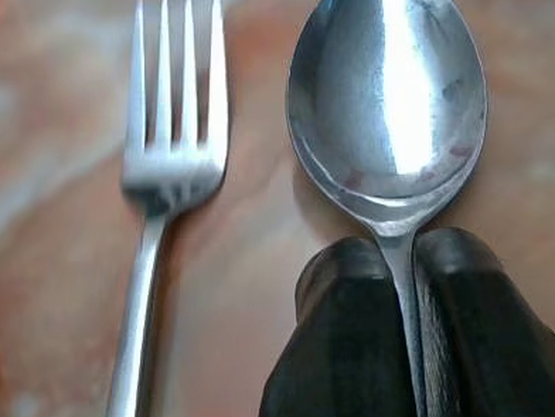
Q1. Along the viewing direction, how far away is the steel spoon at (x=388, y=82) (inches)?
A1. 4.8 in

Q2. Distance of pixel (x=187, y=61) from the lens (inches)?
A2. 5.7 in

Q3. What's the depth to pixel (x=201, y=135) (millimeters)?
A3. 136 mm

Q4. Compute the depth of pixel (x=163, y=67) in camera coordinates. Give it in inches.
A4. 5.6 in

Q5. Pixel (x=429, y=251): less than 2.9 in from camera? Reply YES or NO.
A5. NO

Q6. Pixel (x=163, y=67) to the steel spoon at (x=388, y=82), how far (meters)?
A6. 0.057 m

